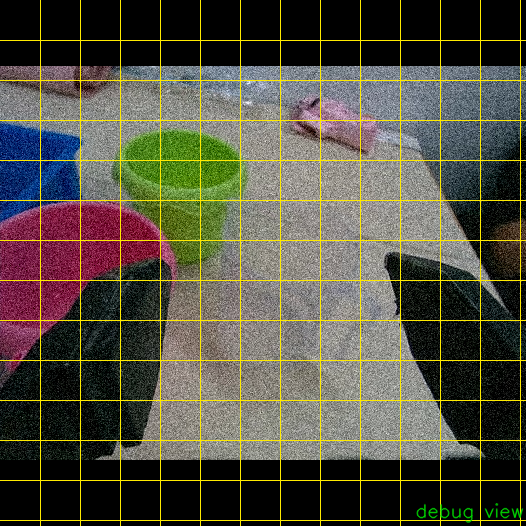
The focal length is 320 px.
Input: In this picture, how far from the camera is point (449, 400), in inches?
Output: approx. 2.7 in
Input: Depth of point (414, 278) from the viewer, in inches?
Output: approx. 3.3 in
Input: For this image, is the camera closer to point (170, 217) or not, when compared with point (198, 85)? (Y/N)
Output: Y
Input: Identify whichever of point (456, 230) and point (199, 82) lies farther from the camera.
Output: point (199, 82)
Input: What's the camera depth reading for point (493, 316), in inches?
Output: approx. 2.4 in
